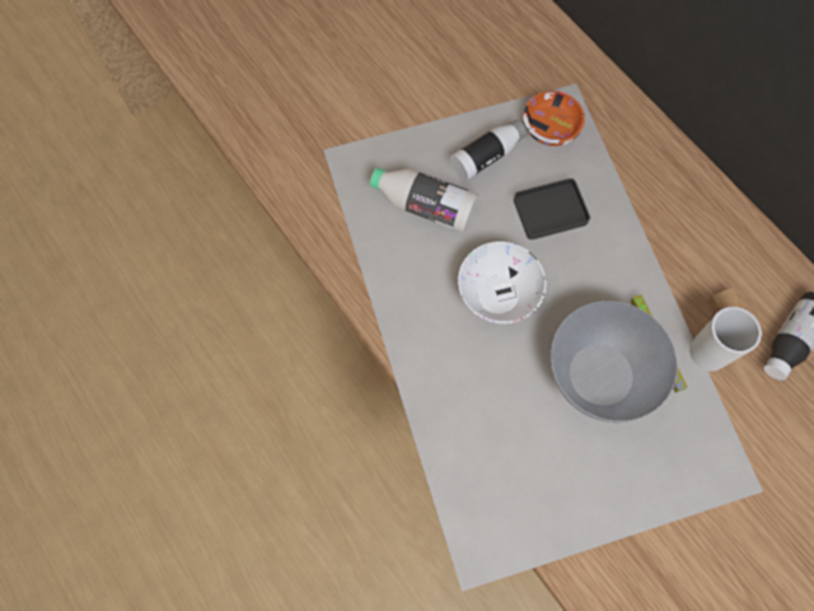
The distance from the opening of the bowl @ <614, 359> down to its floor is 7.1cm.
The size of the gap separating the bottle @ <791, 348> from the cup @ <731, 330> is 4.2cm.
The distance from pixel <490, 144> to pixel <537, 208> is 11.7cm.
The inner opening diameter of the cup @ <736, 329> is 5.7cm.
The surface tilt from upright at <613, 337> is 42 deg.
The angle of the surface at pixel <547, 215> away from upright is 90 deg.
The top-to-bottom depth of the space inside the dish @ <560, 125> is 2.2cm.
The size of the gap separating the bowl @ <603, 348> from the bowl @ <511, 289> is 4.2cm.
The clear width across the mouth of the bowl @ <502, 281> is 11.5cm.
